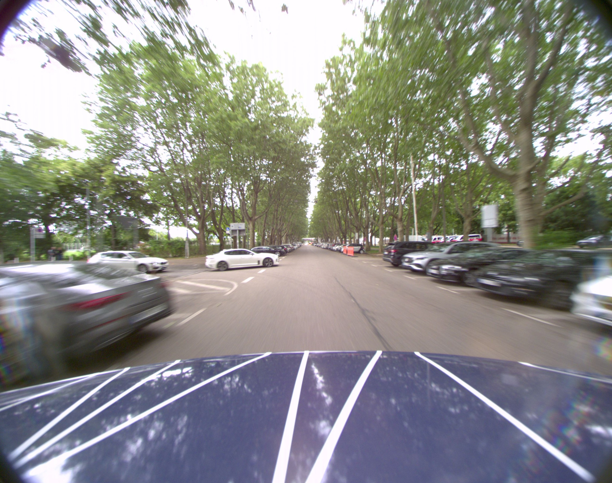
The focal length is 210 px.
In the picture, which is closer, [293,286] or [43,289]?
[43,289]

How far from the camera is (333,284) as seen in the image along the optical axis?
8429 mm

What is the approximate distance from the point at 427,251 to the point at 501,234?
48212mm

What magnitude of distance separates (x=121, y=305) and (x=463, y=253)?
12304 millimetres

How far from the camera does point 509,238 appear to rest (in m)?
41.0

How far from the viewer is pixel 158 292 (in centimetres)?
376

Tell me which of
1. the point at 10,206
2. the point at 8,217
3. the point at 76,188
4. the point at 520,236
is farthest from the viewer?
the point at 76,188

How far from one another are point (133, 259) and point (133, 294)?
1293 centimetres

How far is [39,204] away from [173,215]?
14.1 meters

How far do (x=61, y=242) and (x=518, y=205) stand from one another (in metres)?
41.4

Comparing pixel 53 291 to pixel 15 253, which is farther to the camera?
pixel 15 253

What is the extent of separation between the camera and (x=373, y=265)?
15.2m

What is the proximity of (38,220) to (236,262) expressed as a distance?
93.1 feet

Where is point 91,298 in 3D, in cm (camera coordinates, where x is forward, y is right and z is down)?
(295, -296, 75)

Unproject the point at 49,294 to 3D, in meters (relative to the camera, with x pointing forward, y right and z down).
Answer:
(2.84, -3.41, 0.66)

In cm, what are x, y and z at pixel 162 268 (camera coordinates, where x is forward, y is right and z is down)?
(1383, -929, 156)

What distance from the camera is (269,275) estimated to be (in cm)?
1147

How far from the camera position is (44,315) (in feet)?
8.43

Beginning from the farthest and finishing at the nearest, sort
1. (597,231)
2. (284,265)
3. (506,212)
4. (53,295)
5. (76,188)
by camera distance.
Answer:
(506,212), (597,231), (76,188), (284,265), (53,295)

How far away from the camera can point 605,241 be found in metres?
24.6

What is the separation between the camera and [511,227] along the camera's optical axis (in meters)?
39.1

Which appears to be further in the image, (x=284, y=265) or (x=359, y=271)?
(x=284, y=265)

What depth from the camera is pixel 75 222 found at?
83.6ft
